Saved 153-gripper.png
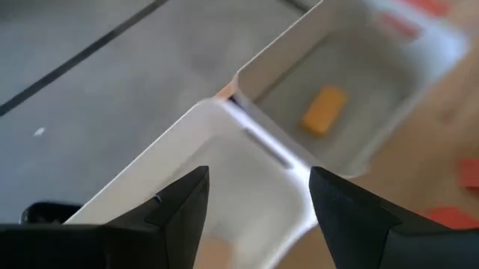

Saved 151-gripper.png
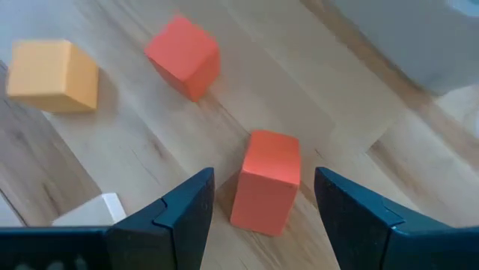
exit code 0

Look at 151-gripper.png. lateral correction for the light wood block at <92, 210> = Left.
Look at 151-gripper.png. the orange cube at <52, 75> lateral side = Left.
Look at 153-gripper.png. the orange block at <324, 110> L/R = Right.
